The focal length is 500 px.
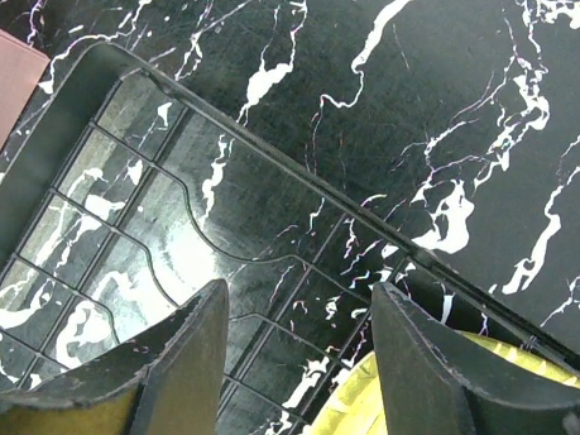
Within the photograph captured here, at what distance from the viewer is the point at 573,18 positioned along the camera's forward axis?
0.262 meters

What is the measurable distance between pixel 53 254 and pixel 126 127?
0.250ft

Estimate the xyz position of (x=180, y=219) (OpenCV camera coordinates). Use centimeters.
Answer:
(-5.7, 0.1, 26.0)

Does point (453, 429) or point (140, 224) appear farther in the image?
point (140, 224)

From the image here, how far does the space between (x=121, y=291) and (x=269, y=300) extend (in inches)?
3.07

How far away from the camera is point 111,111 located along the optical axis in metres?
0.252

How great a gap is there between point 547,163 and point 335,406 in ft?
0.575

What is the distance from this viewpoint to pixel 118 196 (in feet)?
0.842

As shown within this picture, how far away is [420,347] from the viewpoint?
9.1cm

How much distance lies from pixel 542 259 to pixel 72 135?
0.859 feet

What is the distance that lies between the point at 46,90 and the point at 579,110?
0.281 m

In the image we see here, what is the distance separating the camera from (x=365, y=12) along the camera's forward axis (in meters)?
0.255

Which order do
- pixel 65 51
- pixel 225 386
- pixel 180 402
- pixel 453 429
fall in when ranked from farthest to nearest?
pixel 225 386 → pixel 65 51 → pixel 180 402 → pixel 453 429

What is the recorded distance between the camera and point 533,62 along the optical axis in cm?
26.3

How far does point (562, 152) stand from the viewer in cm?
26.9

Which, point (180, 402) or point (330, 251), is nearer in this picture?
point (180, 402)

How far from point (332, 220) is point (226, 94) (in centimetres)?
8.6

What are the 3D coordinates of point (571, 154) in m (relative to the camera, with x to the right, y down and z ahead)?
(0.157, -0.035, 0.270)

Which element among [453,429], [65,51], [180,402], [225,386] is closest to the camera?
[453,429]

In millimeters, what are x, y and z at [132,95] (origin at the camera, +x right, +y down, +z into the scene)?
(-79, -61, 252)

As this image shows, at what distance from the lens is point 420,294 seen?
0.895 feet

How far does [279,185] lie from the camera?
26.2 cm

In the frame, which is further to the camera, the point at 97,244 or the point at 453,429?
the point at 97,244
